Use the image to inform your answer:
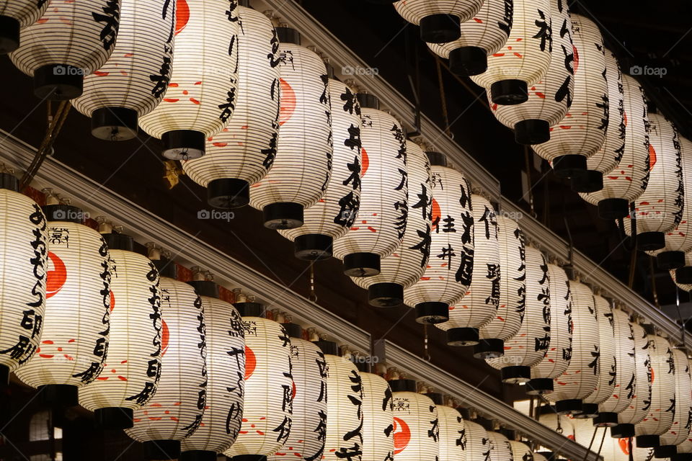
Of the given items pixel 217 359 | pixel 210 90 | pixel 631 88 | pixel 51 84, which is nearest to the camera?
pixel 51 84

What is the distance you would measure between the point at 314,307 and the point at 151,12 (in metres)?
2.68

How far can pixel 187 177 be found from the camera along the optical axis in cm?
603

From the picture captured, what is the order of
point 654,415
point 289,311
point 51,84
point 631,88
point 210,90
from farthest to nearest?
point 654,415 → point 631,88 → point 289,311 → point 210,90 → point 51,84

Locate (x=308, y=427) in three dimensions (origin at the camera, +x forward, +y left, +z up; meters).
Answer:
(5.07, 0.17, -0.88)

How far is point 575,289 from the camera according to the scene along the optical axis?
7.34 meters

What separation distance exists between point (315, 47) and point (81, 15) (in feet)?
7.43

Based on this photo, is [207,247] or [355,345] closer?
[207,247]

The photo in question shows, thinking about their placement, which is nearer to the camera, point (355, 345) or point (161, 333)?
point (161, 333)

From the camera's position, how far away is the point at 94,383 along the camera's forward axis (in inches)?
160

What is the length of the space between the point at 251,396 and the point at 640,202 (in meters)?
3.80

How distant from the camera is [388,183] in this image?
16.4 ft

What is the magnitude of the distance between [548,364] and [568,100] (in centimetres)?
182

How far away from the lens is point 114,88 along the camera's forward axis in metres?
3.48

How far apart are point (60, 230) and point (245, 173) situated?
2.30 ft

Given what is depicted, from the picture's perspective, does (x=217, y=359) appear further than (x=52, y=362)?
Yes

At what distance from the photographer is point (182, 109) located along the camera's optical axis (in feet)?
12.7

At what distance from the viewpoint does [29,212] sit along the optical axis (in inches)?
141

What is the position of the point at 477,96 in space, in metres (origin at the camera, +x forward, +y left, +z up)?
(8.73, -1.01, 1.03)

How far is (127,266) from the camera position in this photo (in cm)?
416

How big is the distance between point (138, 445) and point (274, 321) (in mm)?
1322

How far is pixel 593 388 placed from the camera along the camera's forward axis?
731 cm

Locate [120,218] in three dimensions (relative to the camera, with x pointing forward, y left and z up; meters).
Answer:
(4.67, 0.93, 0.05)
